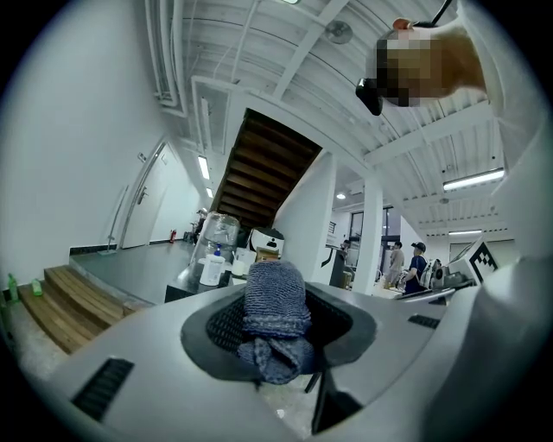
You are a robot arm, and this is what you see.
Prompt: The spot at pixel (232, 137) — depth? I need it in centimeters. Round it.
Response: approx. 200 centimeters

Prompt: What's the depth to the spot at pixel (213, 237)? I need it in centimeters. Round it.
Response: approx. 178 centimeters

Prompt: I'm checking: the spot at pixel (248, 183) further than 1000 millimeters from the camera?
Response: yes

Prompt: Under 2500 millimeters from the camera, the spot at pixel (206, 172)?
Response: no

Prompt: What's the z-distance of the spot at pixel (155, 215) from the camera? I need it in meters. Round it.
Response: approx. 2.28 meters

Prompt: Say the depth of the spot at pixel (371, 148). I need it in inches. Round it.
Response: approx. 66 inches

